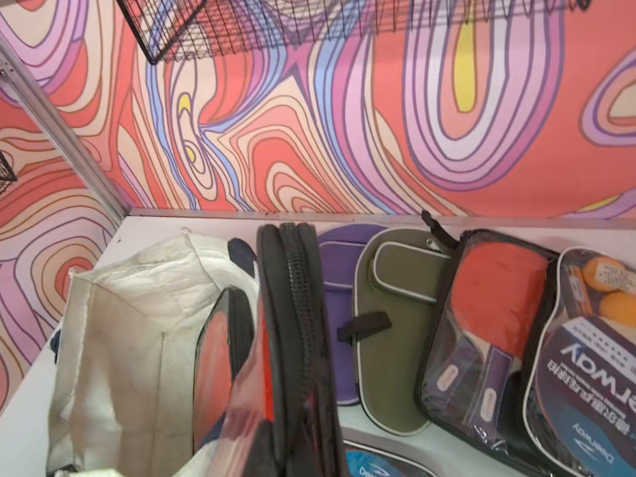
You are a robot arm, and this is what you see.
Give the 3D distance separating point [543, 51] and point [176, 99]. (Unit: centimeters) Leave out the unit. 53.7
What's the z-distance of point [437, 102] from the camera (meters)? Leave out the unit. 0.522
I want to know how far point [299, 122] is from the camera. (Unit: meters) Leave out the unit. 0.586
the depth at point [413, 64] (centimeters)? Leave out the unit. 49.3
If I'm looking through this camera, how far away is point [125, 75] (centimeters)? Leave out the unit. 57.7
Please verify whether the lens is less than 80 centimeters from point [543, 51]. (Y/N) Y.
